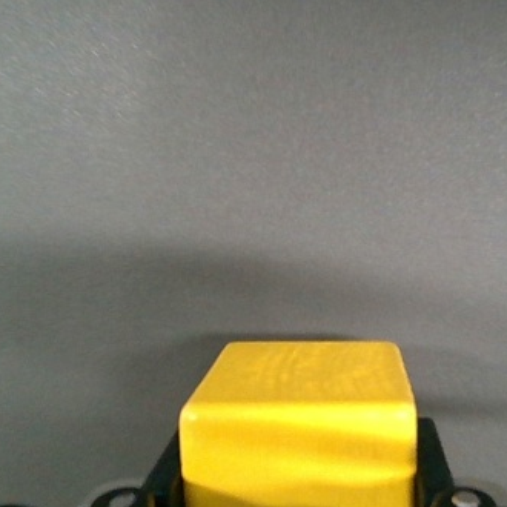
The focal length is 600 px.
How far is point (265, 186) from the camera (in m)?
0.19
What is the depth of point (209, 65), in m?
0.19
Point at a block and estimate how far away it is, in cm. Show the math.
Position in the image: (297, 429)
Edges: (185, 477), (414, 477)
Size in the image = 414 - 185 = 229 px
Actual size ≈ 4.7 cm
Distance from the camera = focal length * actual size / size in the image = 600 * 4.7 / 229 = 12.3 cm
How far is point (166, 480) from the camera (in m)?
0.13
